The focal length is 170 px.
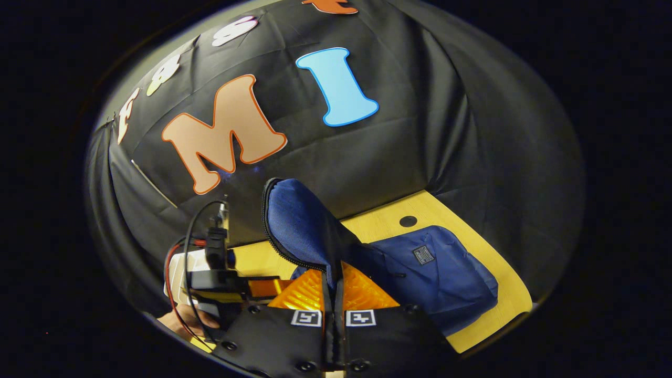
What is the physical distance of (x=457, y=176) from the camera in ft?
1.678

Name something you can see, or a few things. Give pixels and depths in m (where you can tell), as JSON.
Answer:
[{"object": "schoolbag", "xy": [436, 278], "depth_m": 0.220}, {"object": "worktop", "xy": [503, 282]}]

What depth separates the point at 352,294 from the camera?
0.087 metres

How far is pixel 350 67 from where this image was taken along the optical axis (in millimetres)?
367

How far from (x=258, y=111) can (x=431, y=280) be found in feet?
1.992

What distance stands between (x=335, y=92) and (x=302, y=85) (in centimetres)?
10.0

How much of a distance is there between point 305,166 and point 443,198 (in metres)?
0.529

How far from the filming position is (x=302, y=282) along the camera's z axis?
3.95 inches

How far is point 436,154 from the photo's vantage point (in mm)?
488

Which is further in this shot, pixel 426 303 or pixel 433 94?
pixel 433 94

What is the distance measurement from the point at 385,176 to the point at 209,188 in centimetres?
59.9

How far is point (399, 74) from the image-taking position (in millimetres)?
372

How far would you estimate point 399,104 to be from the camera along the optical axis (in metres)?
0.415

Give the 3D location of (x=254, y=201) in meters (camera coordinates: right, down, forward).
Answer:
(-0.274, 0.031, 0.518)

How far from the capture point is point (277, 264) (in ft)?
1.588

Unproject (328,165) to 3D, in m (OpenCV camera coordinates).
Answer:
(-0.020, -0.093, 0.481)

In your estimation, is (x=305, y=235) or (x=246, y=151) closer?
(x=305, y=235)
